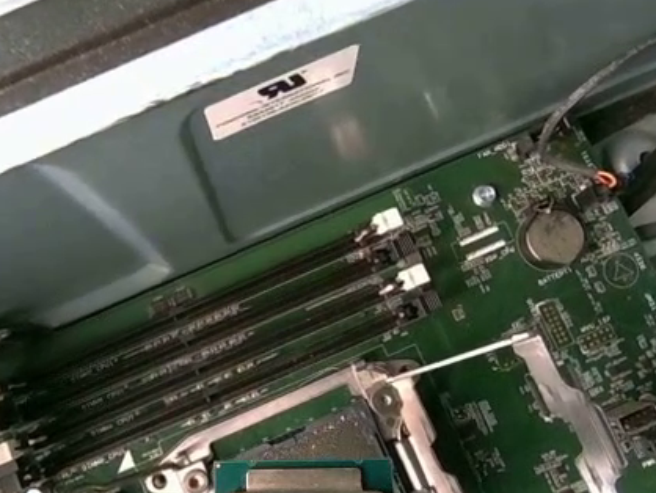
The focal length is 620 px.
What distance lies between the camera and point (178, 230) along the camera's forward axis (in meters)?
0.169

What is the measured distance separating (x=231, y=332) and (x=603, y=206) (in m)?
0.141

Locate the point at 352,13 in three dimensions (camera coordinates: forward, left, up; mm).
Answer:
(80, -3, 29)

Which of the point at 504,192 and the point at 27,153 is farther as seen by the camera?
the point at 504,192

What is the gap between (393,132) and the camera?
17.5cm

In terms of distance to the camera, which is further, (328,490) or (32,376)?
(32,376)

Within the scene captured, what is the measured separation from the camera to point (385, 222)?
211mm

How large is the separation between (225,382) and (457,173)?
113 millimetres

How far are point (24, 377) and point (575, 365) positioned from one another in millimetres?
195

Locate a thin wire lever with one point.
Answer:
[465,355]

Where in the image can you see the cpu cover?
[584,429]

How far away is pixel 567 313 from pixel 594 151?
0.229 feet

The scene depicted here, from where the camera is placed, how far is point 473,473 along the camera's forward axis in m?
0.214

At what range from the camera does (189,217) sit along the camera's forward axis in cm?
16.3

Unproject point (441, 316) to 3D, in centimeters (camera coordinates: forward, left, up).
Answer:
(22.4, -4.0, -2.5)

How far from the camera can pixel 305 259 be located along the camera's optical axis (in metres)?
0.221

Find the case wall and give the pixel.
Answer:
[74,176]

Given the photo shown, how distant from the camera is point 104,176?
11.7 cm

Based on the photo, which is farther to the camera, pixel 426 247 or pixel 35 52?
pixel 426 247

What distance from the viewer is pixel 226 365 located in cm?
21.3
